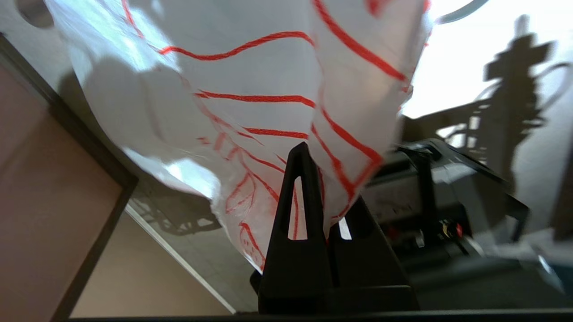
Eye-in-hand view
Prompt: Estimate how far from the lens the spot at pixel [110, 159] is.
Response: 640 mm

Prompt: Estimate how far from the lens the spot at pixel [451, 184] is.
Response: 456 mm

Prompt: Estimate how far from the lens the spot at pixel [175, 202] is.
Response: 738 mm

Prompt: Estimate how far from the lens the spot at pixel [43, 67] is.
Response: 538 mm

